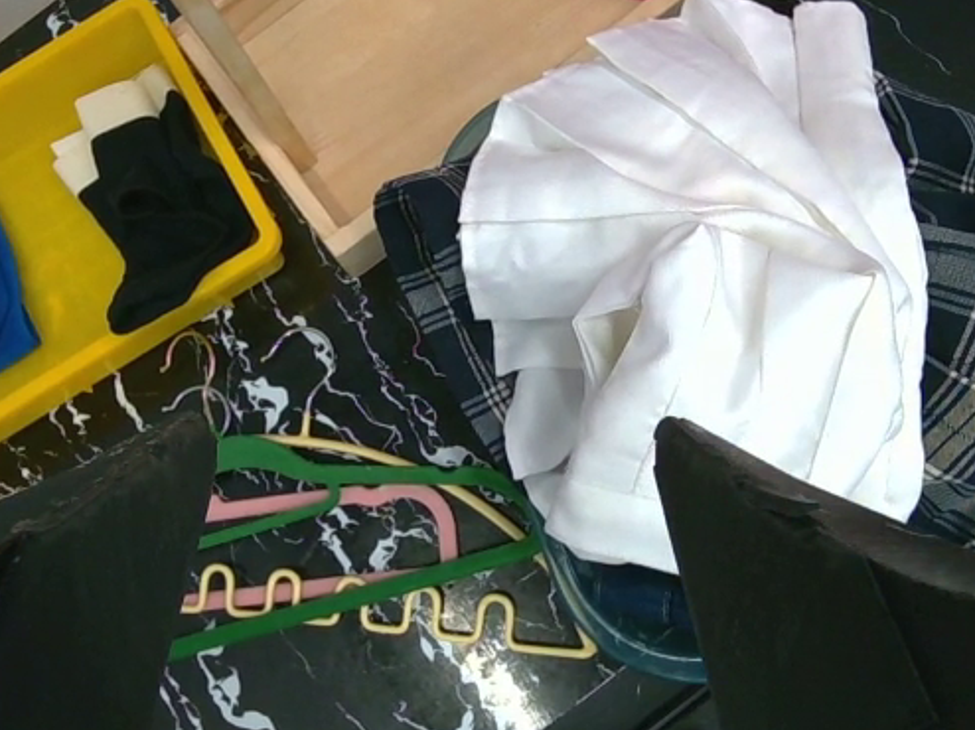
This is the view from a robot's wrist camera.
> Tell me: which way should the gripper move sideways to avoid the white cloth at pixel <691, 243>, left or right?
left
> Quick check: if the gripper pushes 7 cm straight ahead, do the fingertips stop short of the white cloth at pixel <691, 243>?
yep
